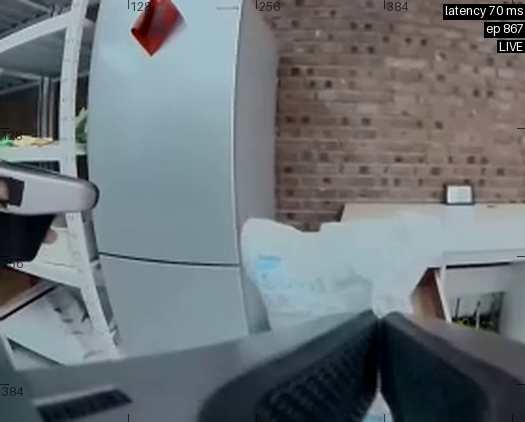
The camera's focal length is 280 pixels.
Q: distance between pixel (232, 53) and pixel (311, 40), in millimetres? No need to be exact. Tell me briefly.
Just about 692 mm.

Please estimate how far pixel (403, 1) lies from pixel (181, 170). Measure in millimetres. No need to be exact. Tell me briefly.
Around 1269 mm.

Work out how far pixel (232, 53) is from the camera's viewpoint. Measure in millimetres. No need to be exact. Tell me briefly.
Its depth is about 751 mm.

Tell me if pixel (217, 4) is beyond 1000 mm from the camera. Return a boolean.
false

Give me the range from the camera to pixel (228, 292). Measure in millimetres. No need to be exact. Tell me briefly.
Around 925 mm.

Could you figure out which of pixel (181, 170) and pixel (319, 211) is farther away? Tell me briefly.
The farther one is pixel (319, 211).

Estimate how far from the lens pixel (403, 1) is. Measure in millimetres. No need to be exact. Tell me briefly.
1048 mm from the camera.

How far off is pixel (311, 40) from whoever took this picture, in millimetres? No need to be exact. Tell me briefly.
I'd say 1236 mm.

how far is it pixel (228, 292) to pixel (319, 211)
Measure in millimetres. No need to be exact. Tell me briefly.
roughly 671 mm

